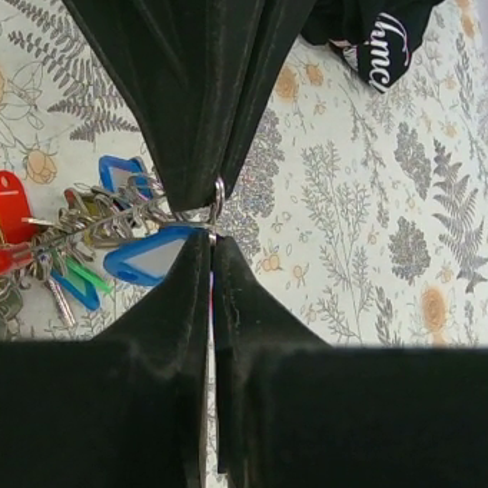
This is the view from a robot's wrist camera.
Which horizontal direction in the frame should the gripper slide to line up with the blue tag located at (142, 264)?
left

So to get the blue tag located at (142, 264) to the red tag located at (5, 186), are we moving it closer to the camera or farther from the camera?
farther

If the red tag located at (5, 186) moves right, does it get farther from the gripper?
no

